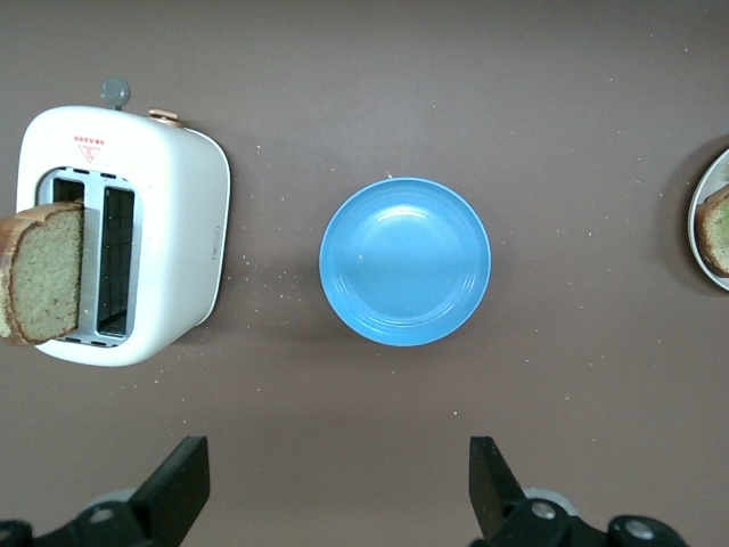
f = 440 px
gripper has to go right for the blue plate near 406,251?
Yes.
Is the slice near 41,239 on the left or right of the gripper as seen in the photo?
For the slice near 41,239, it's left.
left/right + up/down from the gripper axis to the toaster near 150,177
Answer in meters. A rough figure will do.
It's 0.17 meters to the left and 0.13 meters up in the gripper's frame.
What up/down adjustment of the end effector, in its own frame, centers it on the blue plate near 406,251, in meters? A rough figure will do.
The gripper should go 0.06 meters up.
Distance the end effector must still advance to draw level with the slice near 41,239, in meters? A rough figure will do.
Approx. 0.17 meters.
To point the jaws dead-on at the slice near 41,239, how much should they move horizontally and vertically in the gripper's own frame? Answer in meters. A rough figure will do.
The sideways and vertical offset from the gripper's axis to the slice near 41,239 is 0.23 meters to the left and 0.08 meters up.
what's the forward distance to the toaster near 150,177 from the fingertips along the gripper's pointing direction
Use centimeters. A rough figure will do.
Something like 20 centimeters.
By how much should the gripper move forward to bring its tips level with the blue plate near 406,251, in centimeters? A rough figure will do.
Still 37 centimeters.
